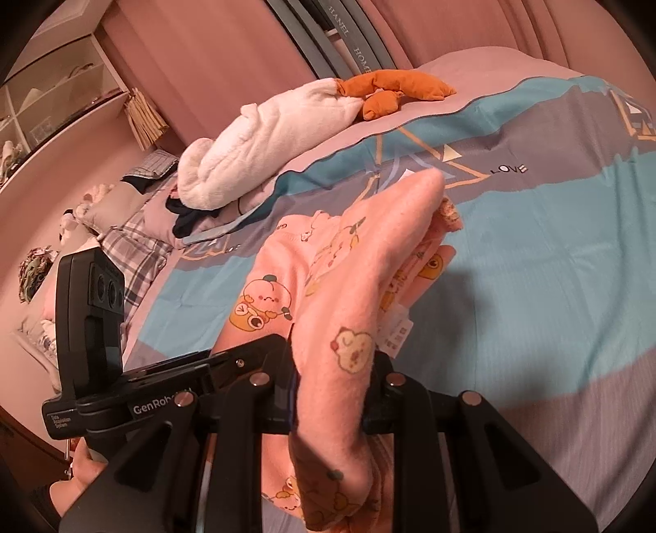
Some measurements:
measured depth of the point at x=338, y=305: 8.3 cm.
farther item, the point at x=381, y=124 vs the point at x=288, y=240: The point at x=381, y=124.
the point at x=504, y=181 depth: 26.2 cm.
measured distance the point at x=381, y=124 to the point at x=504, y=181: 24.4 cm.
distant one of the point at x=369, y=382, the point at x=156, y=310: The point at x=156, y=310.
